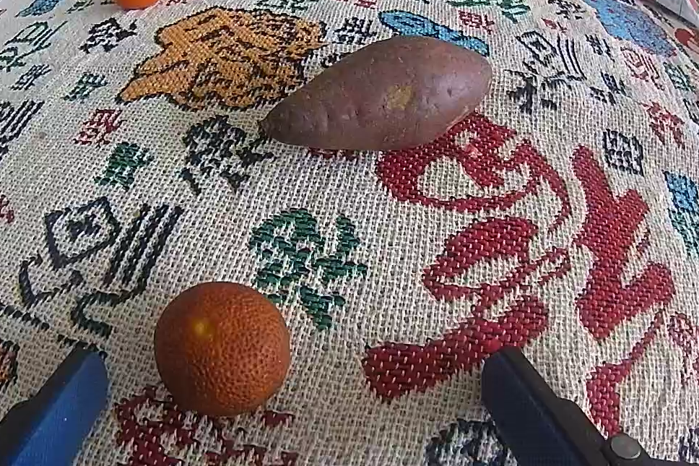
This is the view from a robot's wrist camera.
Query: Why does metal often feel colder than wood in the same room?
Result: Metal conducts heat away from your skin faster than wood does.
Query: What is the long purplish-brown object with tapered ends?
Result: A sweet potato
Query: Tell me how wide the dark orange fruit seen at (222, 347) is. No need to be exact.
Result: 0.03 m
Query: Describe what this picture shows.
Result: A sweet potato and a small round orange fruit lie on a patterned woven cloth, with the tips of a gripper at the bottom edge.
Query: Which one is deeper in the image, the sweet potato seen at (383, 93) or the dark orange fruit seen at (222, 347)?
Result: the sweet potato
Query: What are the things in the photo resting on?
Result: A colorful patterned woven fabric
